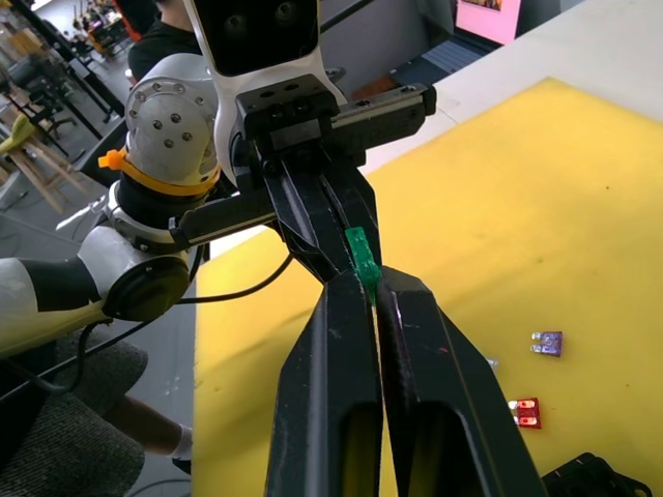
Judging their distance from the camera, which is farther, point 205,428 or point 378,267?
point 205,428

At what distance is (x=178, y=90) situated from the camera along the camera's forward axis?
0.229 m

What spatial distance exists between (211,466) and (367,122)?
1.037 feet

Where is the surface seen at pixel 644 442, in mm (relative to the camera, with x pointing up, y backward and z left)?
(-111, -228, -177)

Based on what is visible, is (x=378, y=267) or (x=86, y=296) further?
(x=86, y=296)

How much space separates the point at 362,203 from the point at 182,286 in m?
0.230

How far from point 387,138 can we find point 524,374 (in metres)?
0.207

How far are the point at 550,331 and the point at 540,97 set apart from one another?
339 millimetres

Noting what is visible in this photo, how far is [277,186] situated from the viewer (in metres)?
0.149

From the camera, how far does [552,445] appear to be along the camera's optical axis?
0.244 m

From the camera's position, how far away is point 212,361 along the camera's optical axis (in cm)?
42.4

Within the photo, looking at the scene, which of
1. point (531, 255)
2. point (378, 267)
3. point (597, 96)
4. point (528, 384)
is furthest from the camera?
point (597, 96)

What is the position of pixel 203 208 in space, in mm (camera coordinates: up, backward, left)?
(16, -166, 53)

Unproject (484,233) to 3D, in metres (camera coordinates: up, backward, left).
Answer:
(0.013, -0.384, -0.144)

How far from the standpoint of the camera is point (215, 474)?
13.01 inches

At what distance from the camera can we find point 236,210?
166mm

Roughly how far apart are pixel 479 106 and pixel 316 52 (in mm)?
474

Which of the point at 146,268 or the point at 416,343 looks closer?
the point at 416,343

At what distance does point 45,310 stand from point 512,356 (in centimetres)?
33.3

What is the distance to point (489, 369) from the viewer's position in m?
0.065

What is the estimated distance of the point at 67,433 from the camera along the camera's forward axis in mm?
678

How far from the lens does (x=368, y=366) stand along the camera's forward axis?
0.203 feet

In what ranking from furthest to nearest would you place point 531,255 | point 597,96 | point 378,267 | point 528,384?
point 597,96 > point 531,255 > point 528,384 > point 378,267
